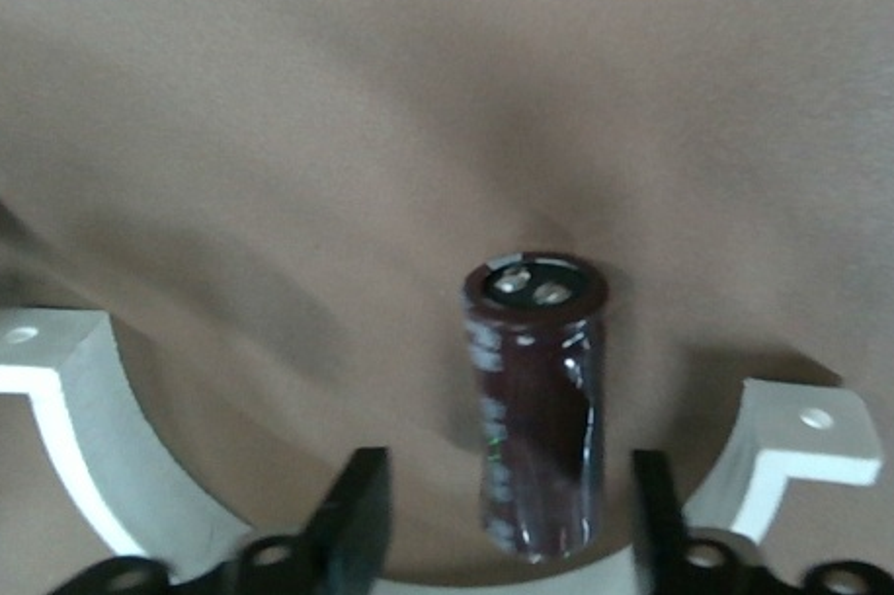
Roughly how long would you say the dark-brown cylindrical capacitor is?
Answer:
Approximately 6.7 cm.
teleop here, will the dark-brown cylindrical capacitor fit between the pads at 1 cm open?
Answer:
no
